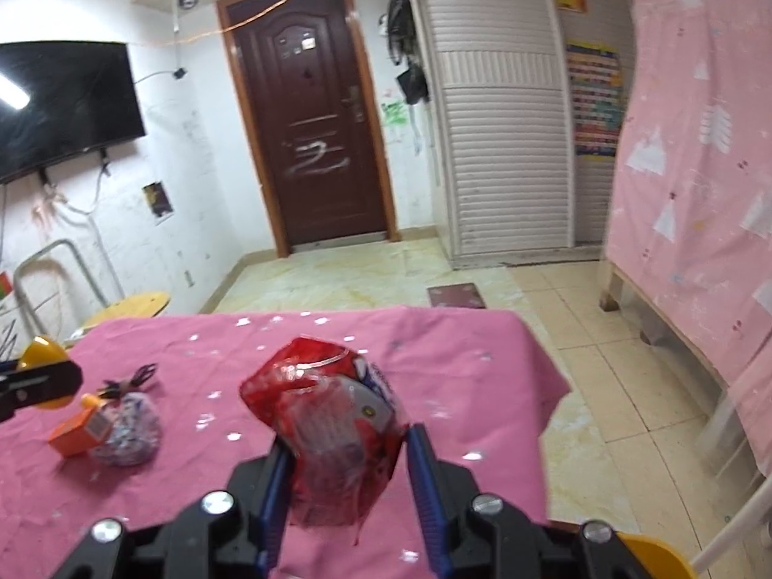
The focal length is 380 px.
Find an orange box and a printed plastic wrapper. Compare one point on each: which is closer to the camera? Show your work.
Orange box: at (88, 429), depth ≈ 22.8 cm
Printed plastic wrapper: at (319, 393), depth ≈ 10.6 cm
Comparison: 10.6 < 22.8
Closer: printed plastic wrapper
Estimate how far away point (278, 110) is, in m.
2.183
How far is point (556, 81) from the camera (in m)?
1.374
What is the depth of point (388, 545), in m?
0.176
